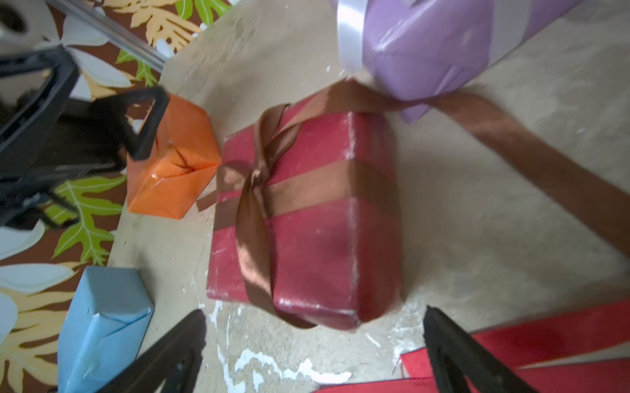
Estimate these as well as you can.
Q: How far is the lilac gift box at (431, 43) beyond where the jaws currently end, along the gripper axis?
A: 8.6 cm
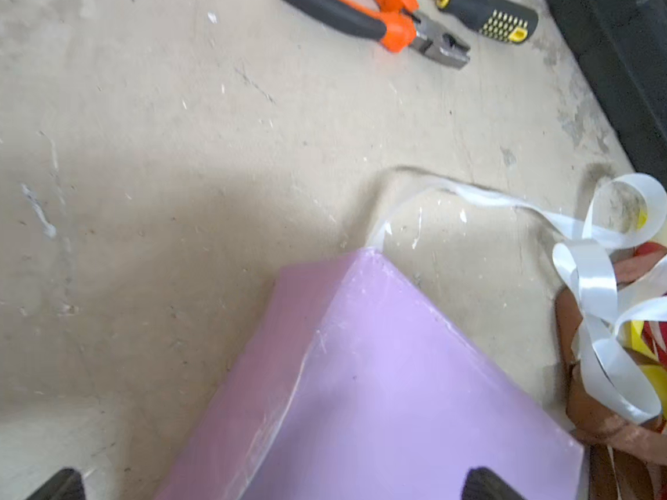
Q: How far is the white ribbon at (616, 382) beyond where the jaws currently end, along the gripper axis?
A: 15.8 cm
